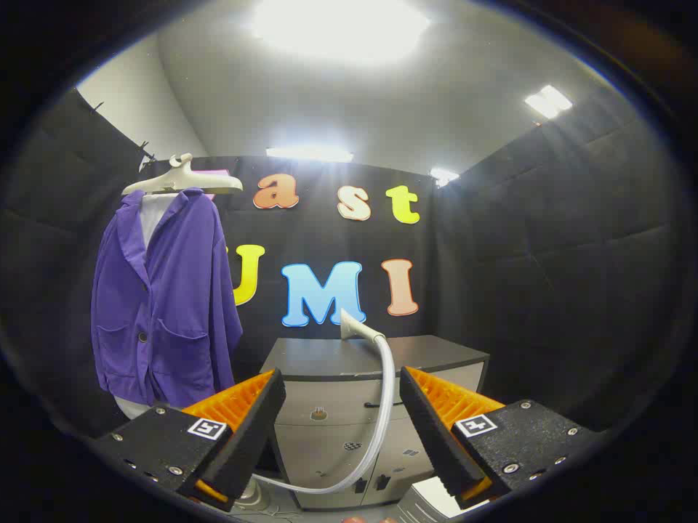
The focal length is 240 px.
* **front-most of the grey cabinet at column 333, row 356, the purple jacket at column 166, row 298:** purple jacket
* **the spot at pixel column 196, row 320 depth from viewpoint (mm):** 383
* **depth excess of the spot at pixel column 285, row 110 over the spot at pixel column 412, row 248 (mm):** 1183
